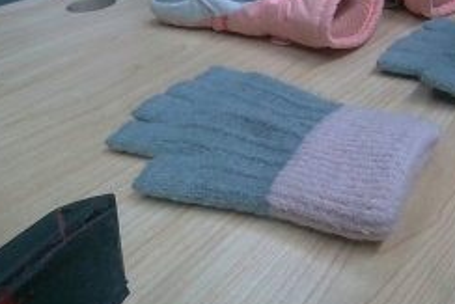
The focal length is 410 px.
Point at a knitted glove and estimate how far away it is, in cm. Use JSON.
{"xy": [316, 10], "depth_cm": 26.6}
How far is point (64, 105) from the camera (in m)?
0.258
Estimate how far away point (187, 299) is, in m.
0.146
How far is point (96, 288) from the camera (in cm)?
8.3
